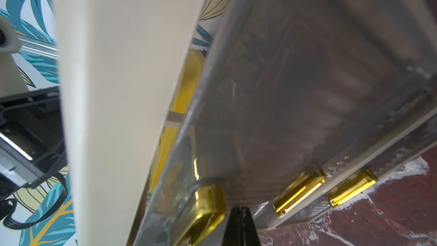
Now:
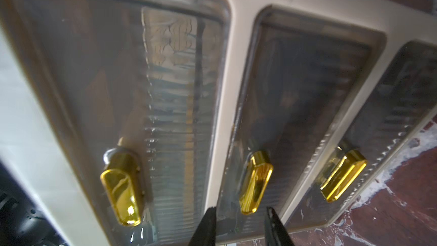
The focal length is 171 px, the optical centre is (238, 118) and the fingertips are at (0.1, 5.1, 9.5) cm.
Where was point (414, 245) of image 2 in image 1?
[382, 244]
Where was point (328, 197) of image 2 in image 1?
[333, 203]
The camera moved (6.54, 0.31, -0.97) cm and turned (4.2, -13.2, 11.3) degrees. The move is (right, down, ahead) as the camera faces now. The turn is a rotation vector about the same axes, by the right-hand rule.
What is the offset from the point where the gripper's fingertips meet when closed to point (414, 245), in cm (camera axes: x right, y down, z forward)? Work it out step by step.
Match in image 1: (382, 244)
Lens distortion: small
Corrected for the turn = (382, 244) rotated by (-4.2, 13.2, -11.3) degrees = (518, 261)
Shift in x = 518 − 414 = 104 px
Pixels from centre = 518 − 238 = 280 px
Depth = (focal length × move right − pixels from centre × move ahead) / shift = (171 × 6.54 − 280 × (-0.97)) / 104 = (1118.34 − (-271.6)) / 104 = 1389.94 / 104 = 13.4 cm
Right of the camera ≈ 13.9 cm
Down from the camera ≈ 9.3 cm
From the fingertips = (right, down, depth) − fingertips = (13.9, 9.3, 13.4) − (0.1, 5.1, 9.5) = (13.8, 4.2, 3.9) cm
Between the fingers? no
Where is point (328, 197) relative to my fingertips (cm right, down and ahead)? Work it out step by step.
Match in image 1: (333, 203)
Lens distortion: small
Corrected for the turn = (333, 203) rotated by (-4.2, 13.2, -11.3) degrees = (421, 208)
Shift in x = 421 − 328 = 93 px
Pixels from centre = 421 − 238 = 183 px
Depth = (focal length × move right − pixels from centre × move ahead) / shift = (171 × 6.54 − 183 × (-0.97)) / 93 = (1118.34 − (-177.51)) / 93 = 1295.85 / 93 = 13.9 cm
Right of the camera ≈ 7.3 cm
Down from the camera ≈ 6.1 cm
From the fingertips = (right, down, depth) − fingertips = (7.3, 6.1, 13.9) − (0.1, 5.1, 9.5) = (7.2, 1.0, 4.4) cm
Between the fingers? no
